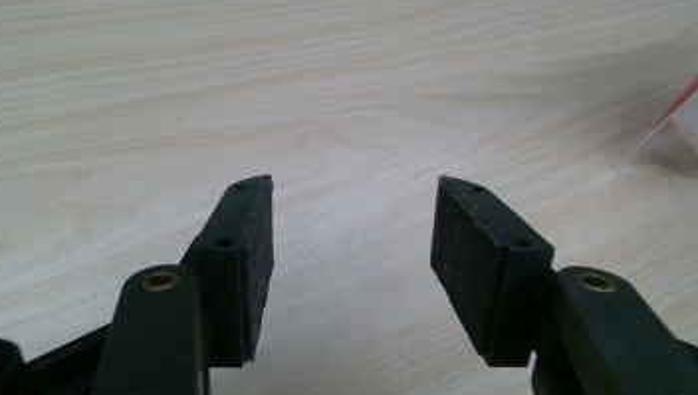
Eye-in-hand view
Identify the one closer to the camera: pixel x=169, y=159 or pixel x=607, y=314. pixel x=607, y=314
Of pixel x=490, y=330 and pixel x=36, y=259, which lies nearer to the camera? pixel x=490, y=330
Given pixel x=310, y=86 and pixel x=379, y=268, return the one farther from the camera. pixel x=310, y=86
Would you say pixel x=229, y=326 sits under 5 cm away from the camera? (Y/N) N
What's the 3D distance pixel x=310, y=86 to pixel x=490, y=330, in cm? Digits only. 14.4
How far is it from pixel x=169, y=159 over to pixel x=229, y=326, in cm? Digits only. 10.3
